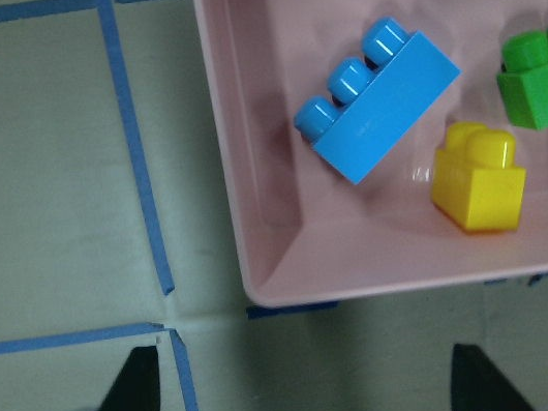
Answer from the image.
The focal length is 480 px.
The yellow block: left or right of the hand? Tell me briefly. Right.
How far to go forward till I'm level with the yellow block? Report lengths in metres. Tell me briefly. The yellow block is 0.127 m ahead.
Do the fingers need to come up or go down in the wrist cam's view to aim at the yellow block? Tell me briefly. Up from the camera's view.
